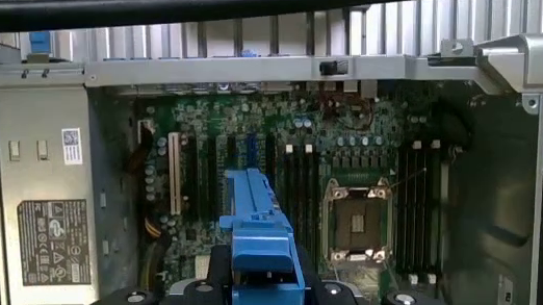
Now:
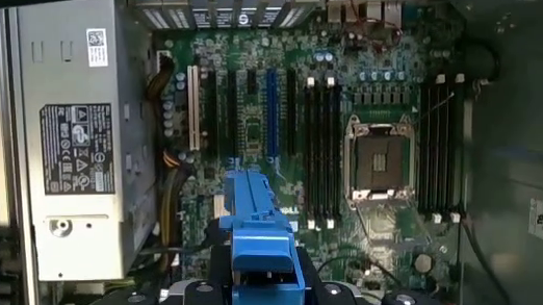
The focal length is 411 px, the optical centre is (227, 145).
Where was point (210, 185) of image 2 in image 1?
[192, 246]
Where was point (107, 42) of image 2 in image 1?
[81, 141]
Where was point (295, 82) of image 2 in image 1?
[275, 147]
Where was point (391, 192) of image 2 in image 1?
[369, 252]
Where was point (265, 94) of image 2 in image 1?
[245, 158]
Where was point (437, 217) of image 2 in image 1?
[414, 277]
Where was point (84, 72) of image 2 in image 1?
[60, 170]
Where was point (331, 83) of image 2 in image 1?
[309, 150]
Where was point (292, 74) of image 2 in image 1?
[272, 139]
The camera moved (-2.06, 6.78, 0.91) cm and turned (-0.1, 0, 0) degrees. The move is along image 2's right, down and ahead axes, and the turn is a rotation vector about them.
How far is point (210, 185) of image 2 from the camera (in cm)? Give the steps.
Same point in image 1: (192, 246)
Lens distortion: small
Corrected for the turn = (192, 246) rotated by (0.1, 0, 0) degrees = (192, 245)
Disparity in y = 245 - 185 = 60 px
Pixels from centre = 245 - 145 = 100 px
Depth = (focal length * move down - pixels from centre * move ahead) / disparity = (411 * 6.78 - 100 * 0.91) / 60 = (2786.58 - 91) / 60 = 2695.58 / 60 = 44.9 cm
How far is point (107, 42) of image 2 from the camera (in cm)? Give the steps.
Same point in image 1: (81, 141)
Lens distortion: small
Corrected for the turn = (81, 141) rotated by (0.1, 0, 0) degrees = (81, 140)
Disparity in y = 140 - 42 = 98 px
Pixels from centre = 140 - 145 = -5 px
Depth = (focal length * move down - pixels from centre * move ahead) / disparity = (411 * 6.78 - (-5) * 0.91) / 98 = (2786.58 - (-4.55)) / 98 = 2791.13 / 98 = 28.5 cm
